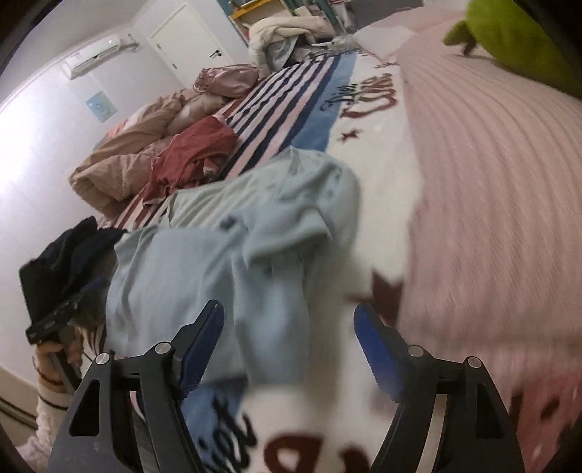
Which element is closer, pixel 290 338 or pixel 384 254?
pixel 290 338

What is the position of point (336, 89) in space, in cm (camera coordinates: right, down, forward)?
(12.0, -37.7, 42.8)

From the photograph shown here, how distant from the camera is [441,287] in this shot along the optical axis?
0.095 metres

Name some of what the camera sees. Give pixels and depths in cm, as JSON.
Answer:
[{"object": "printed bedspread", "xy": [378, 204], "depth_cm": 19.1}]

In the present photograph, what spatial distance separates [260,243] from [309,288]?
0.174 ft

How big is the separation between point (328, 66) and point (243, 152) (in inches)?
21.79

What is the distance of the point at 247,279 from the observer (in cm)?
15.3

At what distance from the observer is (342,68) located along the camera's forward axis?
53.2 cm

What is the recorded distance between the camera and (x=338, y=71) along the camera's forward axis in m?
0.526

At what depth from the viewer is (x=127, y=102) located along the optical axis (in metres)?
1.862

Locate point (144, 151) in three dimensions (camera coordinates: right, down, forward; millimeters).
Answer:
(-567, -386, 709)

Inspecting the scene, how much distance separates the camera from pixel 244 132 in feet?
1.675

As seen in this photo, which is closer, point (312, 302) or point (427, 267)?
point (427, 267)

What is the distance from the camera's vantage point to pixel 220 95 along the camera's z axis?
0.845 metres

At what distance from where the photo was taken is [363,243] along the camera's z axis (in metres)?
0.177

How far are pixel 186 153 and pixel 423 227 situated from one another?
1.548 feet

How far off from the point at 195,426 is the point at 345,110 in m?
0.492

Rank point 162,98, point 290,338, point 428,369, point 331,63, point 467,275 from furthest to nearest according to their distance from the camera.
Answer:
point 162,98 > point 331,63 > point 290,338 > point 467,275 > point 428,369
